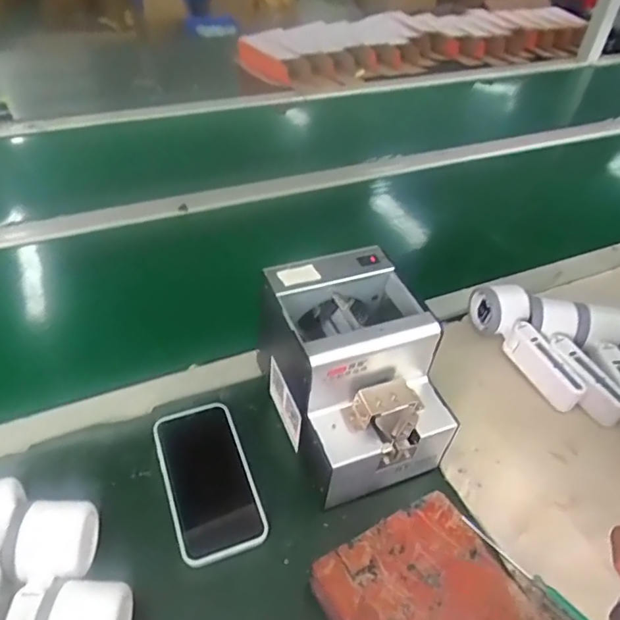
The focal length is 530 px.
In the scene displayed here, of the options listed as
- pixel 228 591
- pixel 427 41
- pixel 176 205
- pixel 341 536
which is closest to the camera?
pixel 228 591

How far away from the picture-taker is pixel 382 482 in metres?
0.479

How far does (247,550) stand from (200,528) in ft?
0.145

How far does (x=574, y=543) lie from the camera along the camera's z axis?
1.509ft

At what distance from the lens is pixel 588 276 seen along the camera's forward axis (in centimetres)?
73.5

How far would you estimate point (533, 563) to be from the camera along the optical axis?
446mm

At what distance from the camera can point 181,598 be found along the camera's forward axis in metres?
0.412

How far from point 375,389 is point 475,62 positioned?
1.177 meters

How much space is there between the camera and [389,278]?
496 mm

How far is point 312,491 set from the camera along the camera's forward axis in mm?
478

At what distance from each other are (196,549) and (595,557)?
0.336 meters

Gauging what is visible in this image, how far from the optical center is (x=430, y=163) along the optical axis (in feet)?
3.140

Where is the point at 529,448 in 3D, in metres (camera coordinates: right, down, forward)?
(0.222, 0.140, 0.535)

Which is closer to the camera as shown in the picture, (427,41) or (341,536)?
(341,536)

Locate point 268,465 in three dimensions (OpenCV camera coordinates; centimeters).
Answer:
(-3.9, 14.4, 49.2)

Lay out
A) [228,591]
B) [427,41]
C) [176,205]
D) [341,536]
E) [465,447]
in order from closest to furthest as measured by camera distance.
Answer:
[228,591]
[341,536]
[465,447]
[176,205]
[427,41]

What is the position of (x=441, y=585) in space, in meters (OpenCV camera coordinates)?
(0.099, 0.207, 0.399)

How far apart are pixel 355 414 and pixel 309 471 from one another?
83 mm

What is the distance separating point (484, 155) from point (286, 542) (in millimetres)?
787

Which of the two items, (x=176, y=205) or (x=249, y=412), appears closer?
(x=249, y=412)

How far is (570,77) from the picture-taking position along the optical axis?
1498 mm

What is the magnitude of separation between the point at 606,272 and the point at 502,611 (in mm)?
527

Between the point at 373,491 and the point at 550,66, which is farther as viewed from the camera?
the point at 550,66
